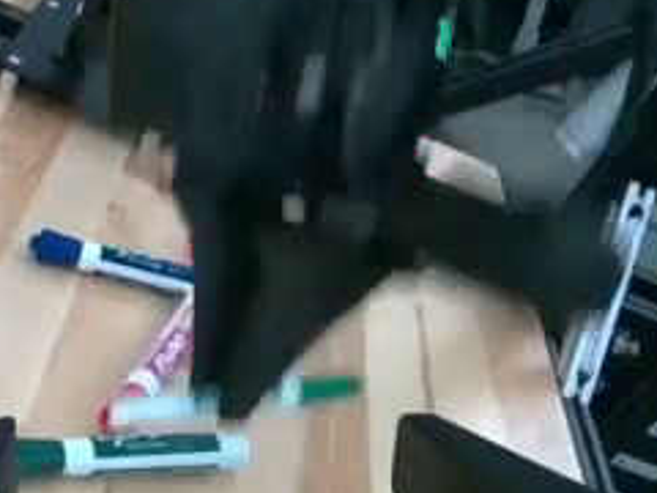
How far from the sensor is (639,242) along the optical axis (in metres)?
0.65

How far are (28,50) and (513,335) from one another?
0.39 m

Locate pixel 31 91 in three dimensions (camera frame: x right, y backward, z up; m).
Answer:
(-0.208, -0.604, 0.110)

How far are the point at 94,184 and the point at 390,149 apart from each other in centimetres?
34.4

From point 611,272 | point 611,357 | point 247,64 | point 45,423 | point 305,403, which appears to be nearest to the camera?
point 247,64

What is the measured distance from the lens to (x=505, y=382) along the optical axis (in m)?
0.60

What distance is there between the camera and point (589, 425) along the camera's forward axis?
1.979 ft

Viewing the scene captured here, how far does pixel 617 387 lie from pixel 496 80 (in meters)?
0.28

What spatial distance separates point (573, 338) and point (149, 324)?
30.9 cm

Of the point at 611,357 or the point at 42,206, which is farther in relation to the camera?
the point at 611,357

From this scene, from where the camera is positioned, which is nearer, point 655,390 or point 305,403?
point 305,403

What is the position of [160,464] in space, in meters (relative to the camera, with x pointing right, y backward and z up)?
(-0.076, -0.392, -0.099)

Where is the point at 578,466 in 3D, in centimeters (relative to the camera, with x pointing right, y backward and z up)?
(14.5, -56.4, -13.3)

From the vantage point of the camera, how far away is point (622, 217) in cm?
65.2

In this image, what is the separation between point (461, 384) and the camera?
572mm

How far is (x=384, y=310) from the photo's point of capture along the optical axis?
59.7 cm

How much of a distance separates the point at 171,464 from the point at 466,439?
31.6 cm

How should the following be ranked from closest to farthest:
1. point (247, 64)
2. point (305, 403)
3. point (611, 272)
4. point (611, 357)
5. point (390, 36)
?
point (247, 64)
point (390, 36)
point (611, 272)
point (305, 403)
point (611, 357)

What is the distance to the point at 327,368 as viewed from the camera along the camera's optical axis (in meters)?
0.52

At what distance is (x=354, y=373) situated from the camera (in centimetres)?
53.2

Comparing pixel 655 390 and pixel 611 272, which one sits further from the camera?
pixel 655 390

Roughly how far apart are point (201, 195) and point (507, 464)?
0.660 ft

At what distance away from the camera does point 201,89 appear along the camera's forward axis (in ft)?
0.73
